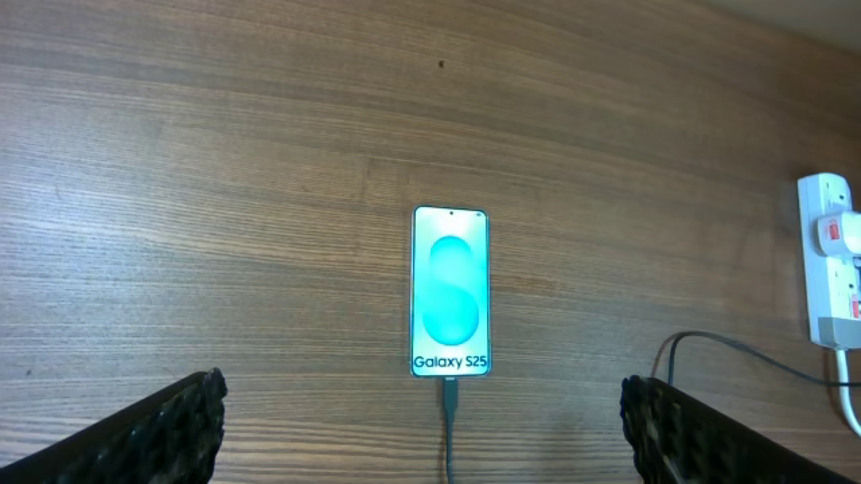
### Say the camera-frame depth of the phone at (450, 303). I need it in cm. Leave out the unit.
37.7

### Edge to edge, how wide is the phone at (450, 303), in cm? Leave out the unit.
6.9

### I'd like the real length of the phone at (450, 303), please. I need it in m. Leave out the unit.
0.144

